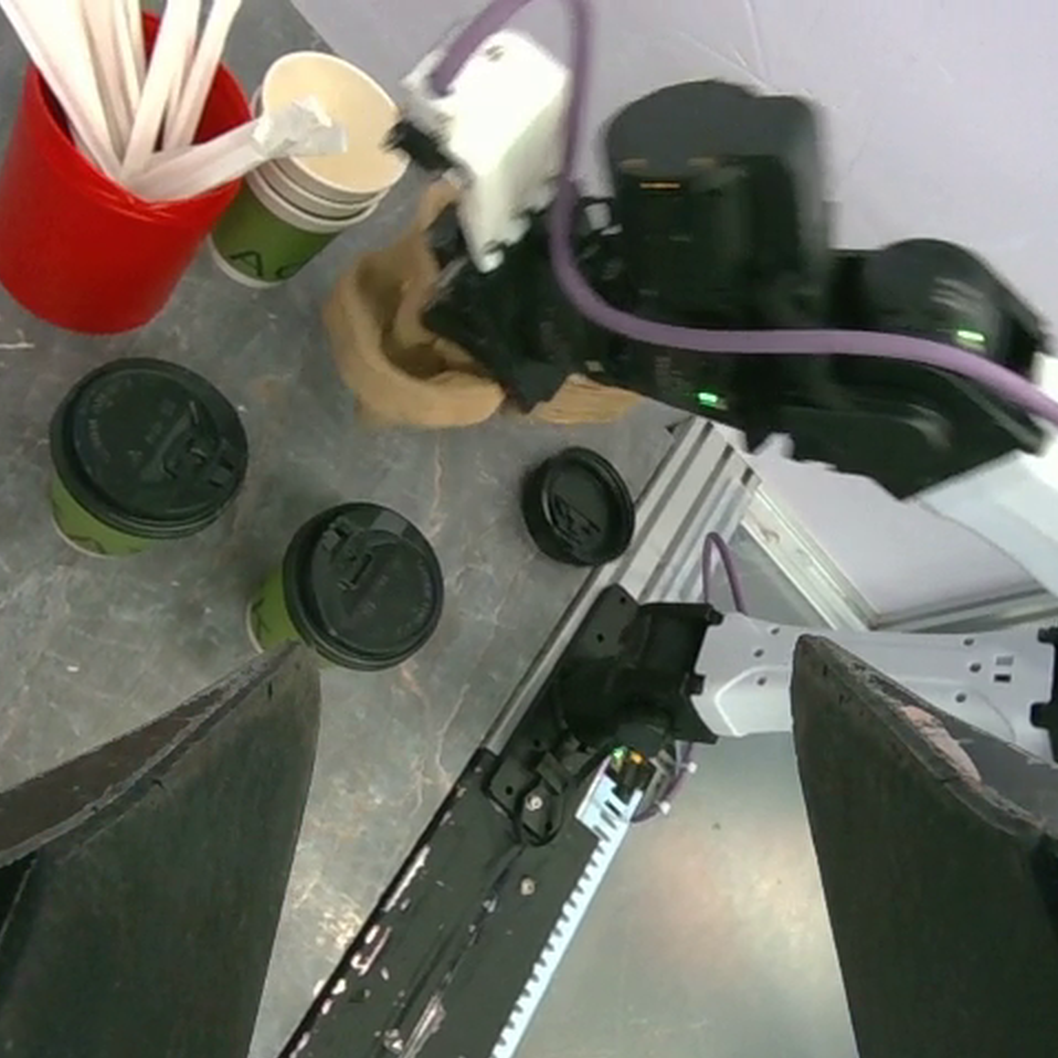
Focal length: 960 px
Would the black lid at [146, 440] make it through a 10 cm-wide passage? Write 1 for yes and 0 for no.
Answer: 1
What distance is the black lid at [146, 440] from the camera at? Answer in centimeters. Leave out the unit.
Answer: 45.2
How far away does the cup at [89, 248] sit from the point where this was shot? Answer in centimeters. Leave out the unit.
Answer: 48.6
